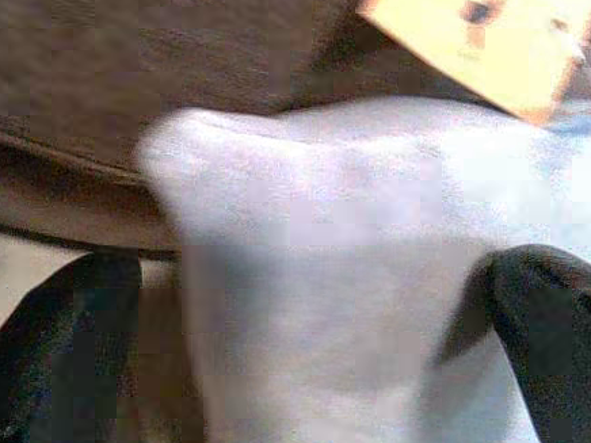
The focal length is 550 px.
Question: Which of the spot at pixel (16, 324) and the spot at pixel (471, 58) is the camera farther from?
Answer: spot at pixel (471, 58)

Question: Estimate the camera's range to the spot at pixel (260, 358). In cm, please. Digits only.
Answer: 10

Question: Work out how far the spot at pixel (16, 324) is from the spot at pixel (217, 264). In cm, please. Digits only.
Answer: 4

